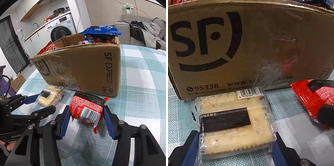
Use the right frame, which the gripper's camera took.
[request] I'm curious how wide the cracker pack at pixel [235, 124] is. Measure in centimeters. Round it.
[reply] 7 cm
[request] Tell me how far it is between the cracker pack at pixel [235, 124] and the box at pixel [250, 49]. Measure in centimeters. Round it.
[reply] 7 cm
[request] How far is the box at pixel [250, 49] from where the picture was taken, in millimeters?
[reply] 125 mm
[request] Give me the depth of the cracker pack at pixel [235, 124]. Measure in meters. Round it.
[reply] 0.13 m
